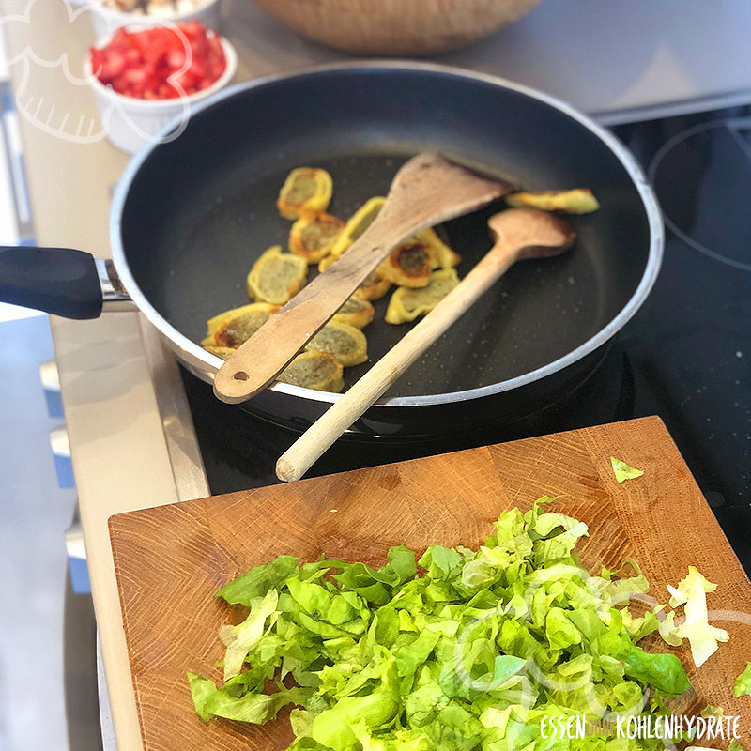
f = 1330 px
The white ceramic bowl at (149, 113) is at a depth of 86.0 cm.
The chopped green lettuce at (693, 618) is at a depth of 61.4 cm.
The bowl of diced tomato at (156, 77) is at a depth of 86.8 cm.
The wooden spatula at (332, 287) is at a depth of 73.3 cm.
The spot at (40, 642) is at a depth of 90.6 cm.
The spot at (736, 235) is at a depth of 88.2 cm.
